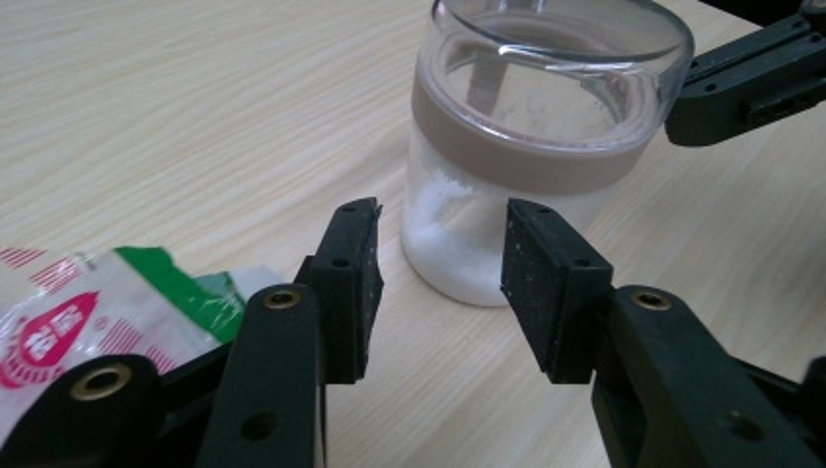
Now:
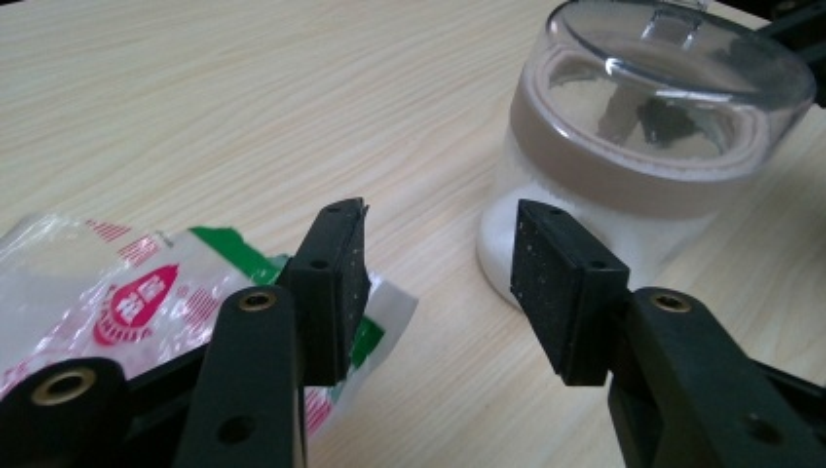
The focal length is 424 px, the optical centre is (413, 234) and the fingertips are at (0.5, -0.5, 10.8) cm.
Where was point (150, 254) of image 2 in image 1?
[69, 279]
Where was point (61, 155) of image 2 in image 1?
out of view
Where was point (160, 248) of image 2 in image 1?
[81, 272]
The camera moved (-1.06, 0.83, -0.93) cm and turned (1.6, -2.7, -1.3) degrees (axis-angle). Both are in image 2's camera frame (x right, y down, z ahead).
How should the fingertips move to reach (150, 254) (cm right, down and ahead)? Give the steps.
In image 1: (69, 279)
Lens distortion: small
Without the rotation = (69, 279) rotated by (-1.6, 2.7, 1.3) degrees = (99, 282)
Disparity in x = 99 - 150 = -51 px
Pixels from centre = 99 - 413 = -314 px
Depth = (focal length * move right - pixels from centre * move ahead) / disparity = (424 * (-1.06) - (-314) * (-0.93)) / (-51) = (-449.44 - 292.02) / (-51) = -741.46 / (-51) = 14.5 cm
Right of the camera = (x - centre x) * depth / focal length = (150 - 413) * 14.5 / 424 = -9.0 cm
Down from the camera = (y - centre y) * depth / focal length = (254 - 234) * 14.5 / 424 = 0.7 cm
Offset = (right, down, depth) - fingertips = (-9.0, 0.7, 14.5) - (0.5, -0.5, 10.8) = (-9.5, 1.2, 3.7) cm
Between the fingers? no
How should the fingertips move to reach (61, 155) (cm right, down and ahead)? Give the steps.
In image 1: out of view, so can't triangulate
Estimated depth: about 23.7 cm
Right of the camera: about -19.9 cm
Down from the camera: about -4.5 cm
Offset = (right, down, depth) - fingertips = (-19.9, -4.5, 23.7) - (0.5, -0.5, 10.8) = (-20.4, -4.0, 12.9) cm
Between the fingers? no
